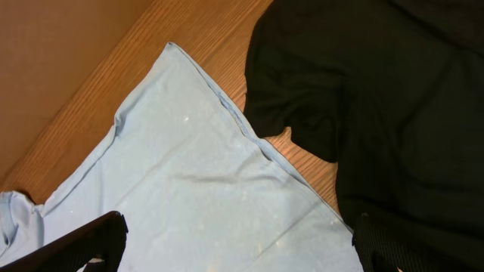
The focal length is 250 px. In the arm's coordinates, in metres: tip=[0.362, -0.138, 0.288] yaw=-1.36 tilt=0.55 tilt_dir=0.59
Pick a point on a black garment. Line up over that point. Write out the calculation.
Black garment: at (365, 67)
Going straight down, the gripper lands at: (282, 172)
Offset right in the picture ≈ 0.122 m
Offset up in the picture ≈ 0.153 m
Picture right, in the arm's axes = (cos(yaw), sin(yaw)) = (cos(-1.36), sin(-1.36)) = (0.209, -0.978)
Picture up, in the arm's axes = (-sin(yaw), cos(yaw)) = (0.978, 0.209)
Move = offset right * picture right + offset up * picture up = 0.122 * (0.209, -0.978) + 0.153 * (0.978, 0.209) = (0.175, -0.087) m
Target = tip + move = (0.362, -0.138) + (0.175, -0.087) = (0.537, -0.225) m
Length of the move = sqrt(0.175^2 + (-0.087)^2) = 0.195 m
Lined up to begin with (within 0.02 m)? 0.195 >= 0.02, so no
